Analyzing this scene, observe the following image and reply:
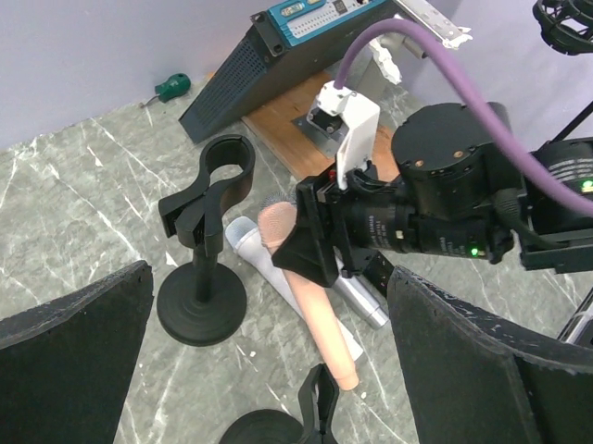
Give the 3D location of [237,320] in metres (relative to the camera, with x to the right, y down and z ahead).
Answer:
(-0.072, 0.121, 0.487)

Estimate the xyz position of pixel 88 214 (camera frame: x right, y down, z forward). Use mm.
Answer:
(-281, -11, 532)

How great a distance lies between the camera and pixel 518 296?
0.611 metres

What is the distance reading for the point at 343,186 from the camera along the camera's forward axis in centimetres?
31.7

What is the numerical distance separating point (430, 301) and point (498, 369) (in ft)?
0.114

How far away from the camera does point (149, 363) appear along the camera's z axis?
17.61 inches

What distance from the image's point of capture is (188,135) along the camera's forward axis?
2.042 ft

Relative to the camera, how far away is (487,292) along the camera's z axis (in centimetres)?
60.3

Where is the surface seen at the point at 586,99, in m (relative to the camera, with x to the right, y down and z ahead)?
(0.468, -0.198, 0.651)

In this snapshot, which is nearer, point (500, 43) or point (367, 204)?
point (367, 204)

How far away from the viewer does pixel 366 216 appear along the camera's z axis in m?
0.322

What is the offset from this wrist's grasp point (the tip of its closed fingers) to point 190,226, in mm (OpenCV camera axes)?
(-68, -15, 145)

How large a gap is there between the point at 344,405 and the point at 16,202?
49.5 centimetres

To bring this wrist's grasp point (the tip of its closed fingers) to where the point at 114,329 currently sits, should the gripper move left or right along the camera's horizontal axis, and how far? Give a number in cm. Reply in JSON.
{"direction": "left", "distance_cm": 4.2}

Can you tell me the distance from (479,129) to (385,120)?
564mm

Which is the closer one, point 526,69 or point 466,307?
point 466,307

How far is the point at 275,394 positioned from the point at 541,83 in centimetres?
66.2

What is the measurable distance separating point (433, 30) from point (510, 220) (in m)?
0.300

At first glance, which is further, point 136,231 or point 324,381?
point 136,231

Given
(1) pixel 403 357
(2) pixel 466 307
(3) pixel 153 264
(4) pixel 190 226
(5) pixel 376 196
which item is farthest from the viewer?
(3) pixel 153 264

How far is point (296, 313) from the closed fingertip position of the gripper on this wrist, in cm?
38.4

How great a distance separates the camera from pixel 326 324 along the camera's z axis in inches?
17.29

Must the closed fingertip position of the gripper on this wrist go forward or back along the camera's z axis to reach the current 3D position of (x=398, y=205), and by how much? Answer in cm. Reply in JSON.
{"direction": "forward", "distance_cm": 15.9}

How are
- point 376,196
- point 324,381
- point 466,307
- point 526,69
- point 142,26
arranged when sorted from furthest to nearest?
point 526,69
point 142,26
point 376,196
point 324,381
point 466,307

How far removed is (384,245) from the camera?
0.325 metres

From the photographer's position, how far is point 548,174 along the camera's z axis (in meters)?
0.216

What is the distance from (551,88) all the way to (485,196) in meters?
0.564
